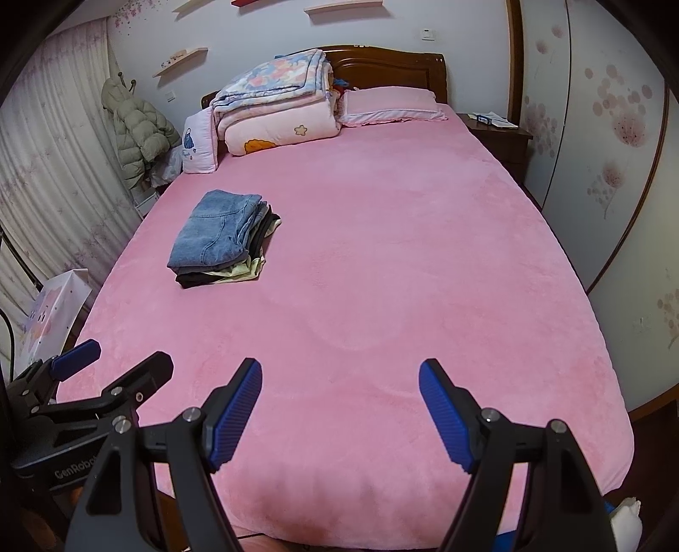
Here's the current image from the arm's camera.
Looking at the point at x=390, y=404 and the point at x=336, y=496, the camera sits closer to the point at x=336, y=496.
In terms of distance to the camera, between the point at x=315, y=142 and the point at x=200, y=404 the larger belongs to the point at x=315, y=142.
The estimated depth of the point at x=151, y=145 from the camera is 123.5 cm.
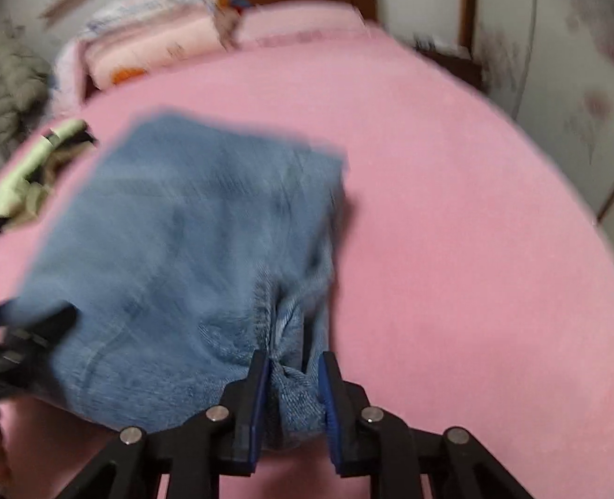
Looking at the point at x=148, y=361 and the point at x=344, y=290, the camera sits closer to the point at x=148, y=361.
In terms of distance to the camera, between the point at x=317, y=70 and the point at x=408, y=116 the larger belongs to the point at x=317, y=70.
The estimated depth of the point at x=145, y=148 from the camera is 23.7 cm.
